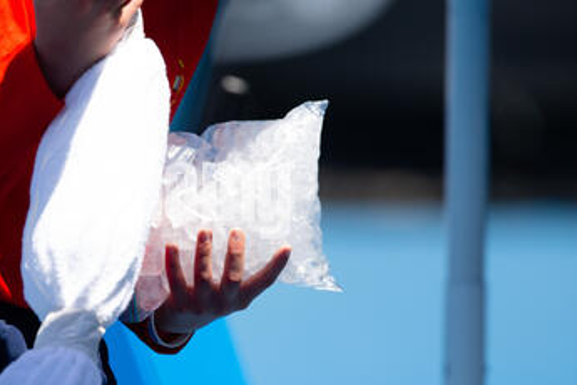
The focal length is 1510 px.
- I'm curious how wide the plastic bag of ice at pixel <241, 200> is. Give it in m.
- About 0.20m, judging by the image.
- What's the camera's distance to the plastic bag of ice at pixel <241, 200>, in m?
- Estimated at 1.55m.
